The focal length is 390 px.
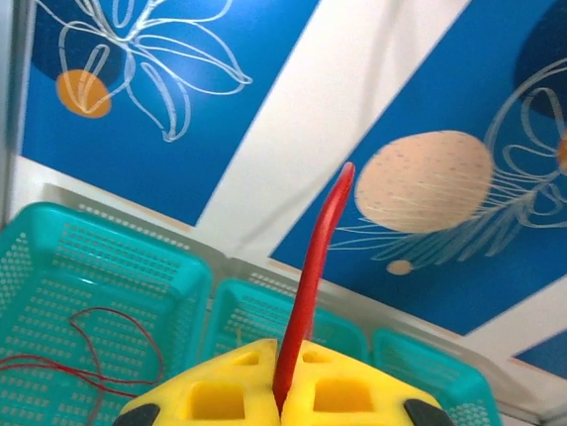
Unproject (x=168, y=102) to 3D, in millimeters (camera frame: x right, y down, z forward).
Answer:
(-134, -129, 451)

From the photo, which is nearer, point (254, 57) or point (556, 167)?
point (254, 57)

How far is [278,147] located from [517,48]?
0.272 metres

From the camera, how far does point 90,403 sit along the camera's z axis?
0.469 meters

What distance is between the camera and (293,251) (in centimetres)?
60.5

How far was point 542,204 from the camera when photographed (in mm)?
522

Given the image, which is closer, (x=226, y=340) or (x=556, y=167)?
(x=556, y=167)

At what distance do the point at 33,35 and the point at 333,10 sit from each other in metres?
0.317

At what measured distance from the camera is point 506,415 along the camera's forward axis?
84.6cm

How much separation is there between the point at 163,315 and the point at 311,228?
262mm

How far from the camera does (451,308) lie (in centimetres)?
67.7

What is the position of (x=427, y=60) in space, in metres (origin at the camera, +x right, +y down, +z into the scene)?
(0.151, -0.159, 0.408)

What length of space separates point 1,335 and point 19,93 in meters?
0.293

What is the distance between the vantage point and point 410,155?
1.585 feet

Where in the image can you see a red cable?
(310, 275)

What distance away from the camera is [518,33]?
38.7 cm

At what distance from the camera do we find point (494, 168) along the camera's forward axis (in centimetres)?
49.0

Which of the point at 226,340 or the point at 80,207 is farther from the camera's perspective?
the point at 226,340
